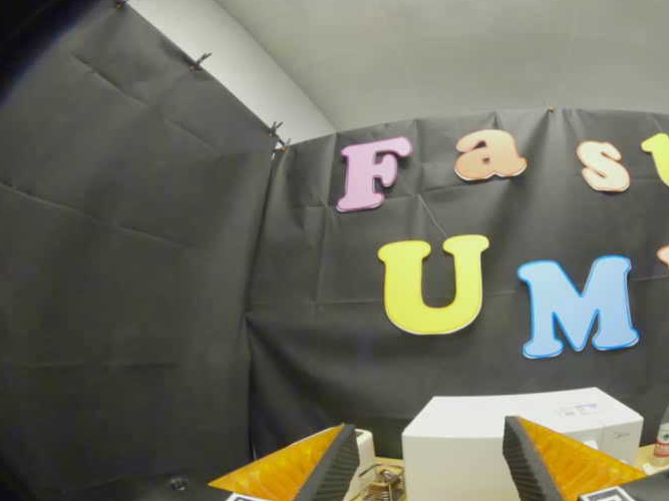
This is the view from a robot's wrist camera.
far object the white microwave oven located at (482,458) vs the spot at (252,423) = the spot at (252,423)
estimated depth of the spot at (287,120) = 91.8 inches
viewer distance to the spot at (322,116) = 109.6 inches
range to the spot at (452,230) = 38.6 inches
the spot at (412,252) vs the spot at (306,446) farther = the spot at (412,252)
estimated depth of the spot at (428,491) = 16.4 inches
